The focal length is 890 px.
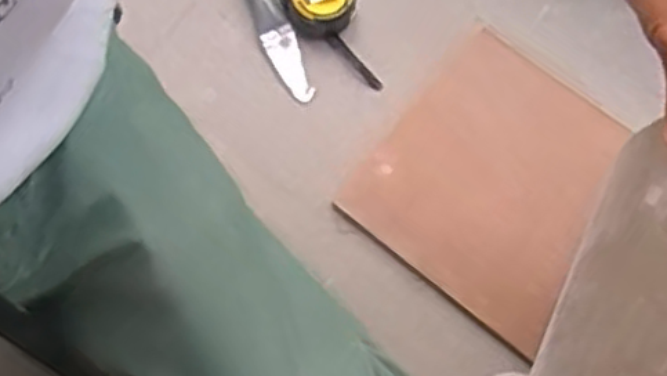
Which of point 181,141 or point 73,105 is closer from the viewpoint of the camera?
point 73,105

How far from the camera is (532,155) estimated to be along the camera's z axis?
866mm

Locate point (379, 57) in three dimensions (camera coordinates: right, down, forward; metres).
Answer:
(0.047, -0.135, 0.927)

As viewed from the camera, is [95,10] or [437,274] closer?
[95,10]

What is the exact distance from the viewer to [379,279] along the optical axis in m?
0.849

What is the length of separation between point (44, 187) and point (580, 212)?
521 mm

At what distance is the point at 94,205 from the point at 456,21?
54.7 centimetres

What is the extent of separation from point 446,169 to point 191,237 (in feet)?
1.378

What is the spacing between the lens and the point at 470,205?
86.2 cm

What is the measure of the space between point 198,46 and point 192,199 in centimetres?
45.8

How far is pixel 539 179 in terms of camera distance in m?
0.858

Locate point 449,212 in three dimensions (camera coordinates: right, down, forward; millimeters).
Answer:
(113, 24, 861)

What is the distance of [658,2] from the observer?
1.584 ft

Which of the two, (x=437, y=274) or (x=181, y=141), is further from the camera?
(x=437, y=274)

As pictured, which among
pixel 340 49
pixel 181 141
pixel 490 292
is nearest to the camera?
pixel 181 141

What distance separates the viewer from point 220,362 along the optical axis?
1.640 ft

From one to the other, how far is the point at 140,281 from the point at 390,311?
38.6 cm

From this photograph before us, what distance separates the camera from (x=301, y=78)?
92.2 cm

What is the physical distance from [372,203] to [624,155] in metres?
0.349

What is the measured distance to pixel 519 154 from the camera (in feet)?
2.853

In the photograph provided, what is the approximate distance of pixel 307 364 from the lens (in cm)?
52.1

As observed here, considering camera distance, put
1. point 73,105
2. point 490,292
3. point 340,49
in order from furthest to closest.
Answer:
point 340,49, point 490,292, point 73,105

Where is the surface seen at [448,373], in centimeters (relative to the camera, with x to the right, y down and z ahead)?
(10.6, 17.1, 81.2)
